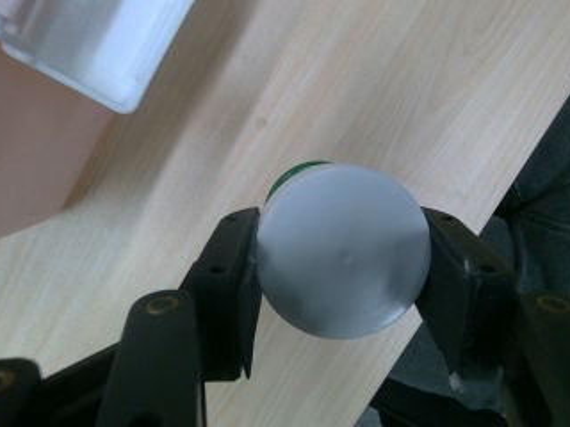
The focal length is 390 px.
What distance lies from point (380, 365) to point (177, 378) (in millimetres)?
222

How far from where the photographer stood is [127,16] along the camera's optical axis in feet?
0.332

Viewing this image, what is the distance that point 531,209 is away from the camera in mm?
334

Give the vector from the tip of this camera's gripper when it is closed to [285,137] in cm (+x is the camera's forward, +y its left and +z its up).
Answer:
(10.4, 1.3, 5.0)

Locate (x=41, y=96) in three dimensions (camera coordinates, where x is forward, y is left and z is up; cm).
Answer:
(13.1, 8.1, 3.9)

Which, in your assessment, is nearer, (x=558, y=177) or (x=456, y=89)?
(x=456, y=89)

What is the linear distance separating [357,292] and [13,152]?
0.401 ft

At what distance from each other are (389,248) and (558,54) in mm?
226

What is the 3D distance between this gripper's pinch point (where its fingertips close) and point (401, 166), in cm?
13.3

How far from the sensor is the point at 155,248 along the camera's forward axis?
0.219 meters

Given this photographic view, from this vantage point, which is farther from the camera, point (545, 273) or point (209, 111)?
point (545, 273)

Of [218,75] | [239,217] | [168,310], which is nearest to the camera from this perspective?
[168,310]

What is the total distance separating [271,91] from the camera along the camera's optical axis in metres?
0.212

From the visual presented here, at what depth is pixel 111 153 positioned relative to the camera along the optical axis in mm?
207

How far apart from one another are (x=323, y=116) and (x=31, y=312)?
194mm

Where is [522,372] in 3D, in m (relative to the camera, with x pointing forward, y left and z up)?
(0.066, -0.042, -0.028)

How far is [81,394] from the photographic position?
65 mm

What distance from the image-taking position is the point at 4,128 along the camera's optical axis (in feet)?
0.398

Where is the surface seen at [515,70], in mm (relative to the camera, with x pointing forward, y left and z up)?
(227, -139, 87)

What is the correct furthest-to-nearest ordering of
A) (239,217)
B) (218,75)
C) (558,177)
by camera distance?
(558,177) > (218,75) > (239,217)

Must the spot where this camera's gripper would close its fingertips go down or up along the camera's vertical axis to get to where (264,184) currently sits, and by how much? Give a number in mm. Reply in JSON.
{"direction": "up", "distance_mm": 24}

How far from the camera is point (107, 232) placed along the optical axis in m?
0.214

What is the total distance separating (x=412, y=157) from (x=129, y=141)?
0.524 ft

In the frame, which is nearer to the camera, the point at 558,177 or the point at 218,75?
the point at 218,75

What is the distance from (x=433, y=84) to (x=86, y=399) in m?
0.225

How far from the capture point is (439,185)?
0.764ft

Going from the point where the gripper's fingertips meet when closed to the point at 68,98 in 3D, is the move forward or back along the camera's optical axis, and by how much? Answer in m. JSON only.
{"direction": "forward", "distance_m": 0.037}
